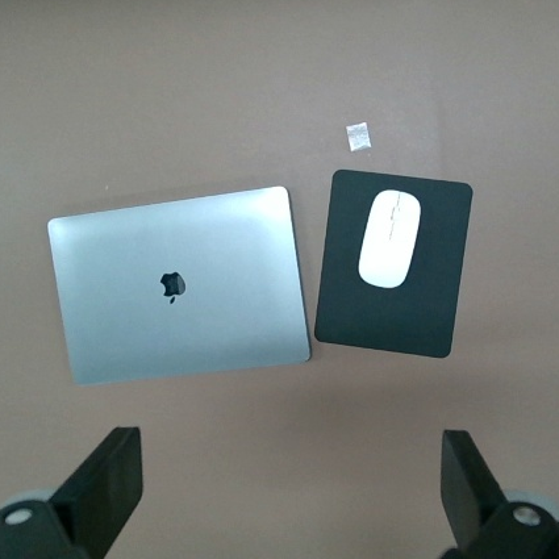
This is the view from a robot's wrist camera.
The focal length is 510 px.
Input: How wide is the mouse, so I know how far to open the claw?
A: 9.9 cm B: 2.1 cm C: 3.5 cm D: 5.9 cm
Output: D: 5.9 cm
Input: How long is the mouse in actual size?
A: 43.8 cm B: 11.1 cm C: 22.1 cm
Output: B: 11.1 cm
Input: How far is the laptop at pixel x=179, y=283 from the small pale scrap at pixel x=359, y=133?
A: 72.8 cm B: 44.7 cm C: 27.5 cm D: 16.9 cm
Output: C: 27.5 cm
